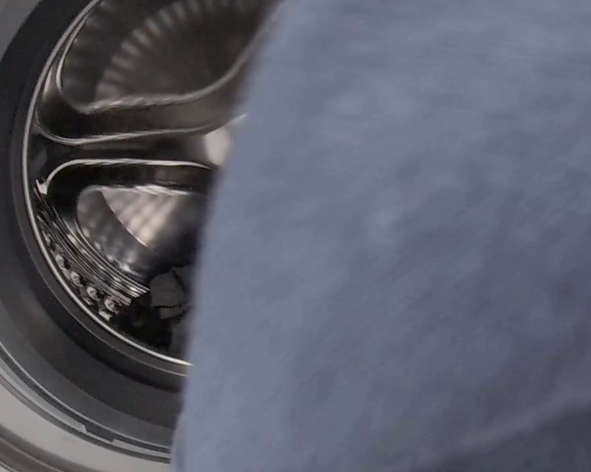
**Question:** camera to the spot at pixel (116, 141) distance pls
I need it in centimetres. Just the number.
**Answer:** 39.6

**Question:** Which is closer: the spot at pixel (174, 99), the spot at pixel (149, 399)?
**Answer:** spot at pixel (149, 399)

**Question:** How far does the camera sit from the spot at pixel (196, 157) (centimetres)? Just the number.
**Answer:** 42.0

